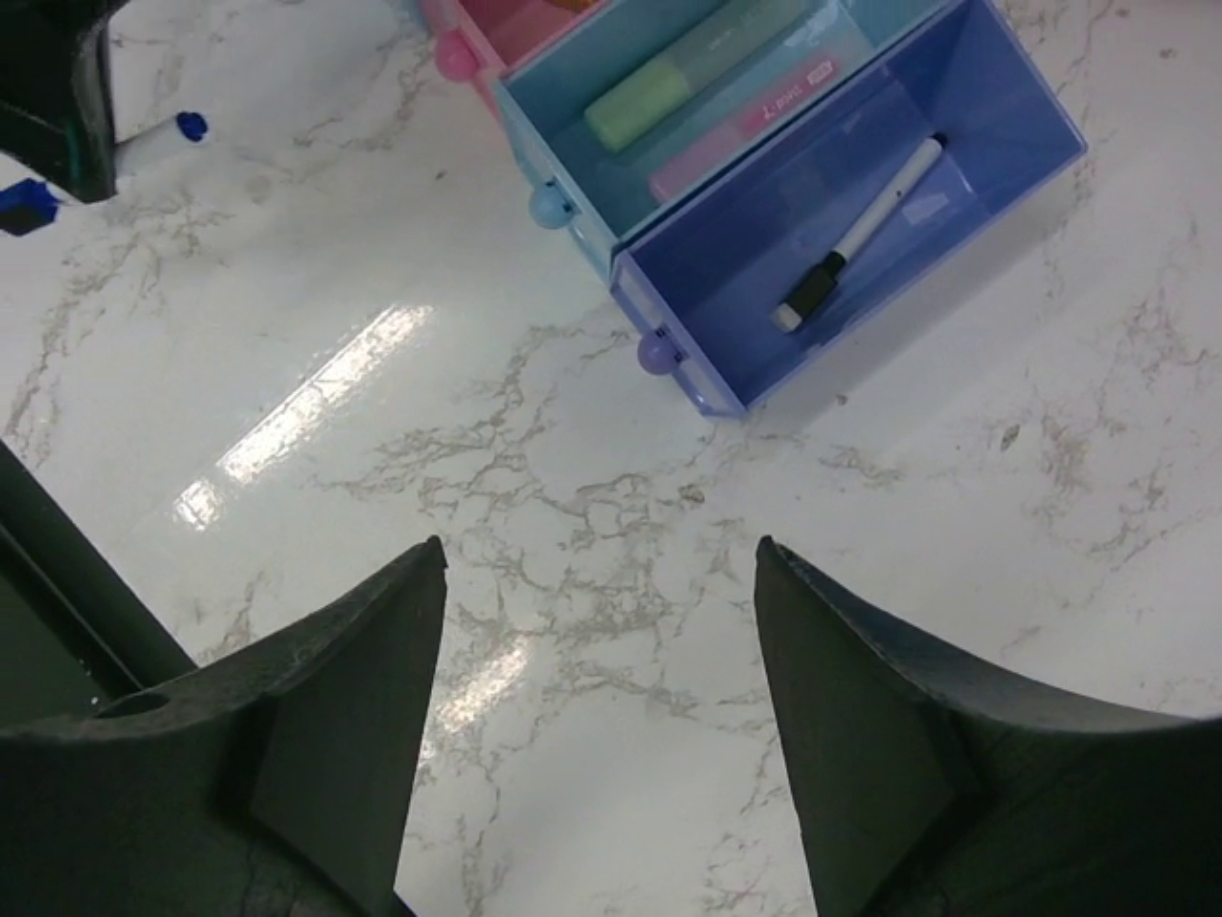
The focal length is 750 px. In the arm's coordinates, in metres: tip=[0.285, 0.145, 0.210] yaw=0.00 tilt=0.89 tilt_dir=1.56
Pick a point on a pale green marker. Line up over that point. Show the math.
Pale green marker: at (739, 27)
Going straight down, the gripper lands at: (596, 516)
Error right in the image ≈ 0.063 m
Error up in the image ≈ 0.214 m
Image right, in the arm's axes = (cos(yaw), sin(yaw)) = (cos(0.00), sin(0.00)) = (1.000, 0.000)
Image up, in the arm's axes = (-sin(yaw), cos(yaw)) = (0.000, 1.000)
Move = error right * image right + error up * image up = 0.063 * (1.000, 0.000) + 0.214 * (0.000, 1.000) = (0.063, 0.214) m
New position = tip + move = (0.285, 0.145) + (0.063, 0.214) = (0.348, 0.359) m
Length of the move = sqrt(0.063^2 + 0.214^2) = 0.223 m
Lined up already (within 0.02 m)? 0.223 >= 0.02, so no
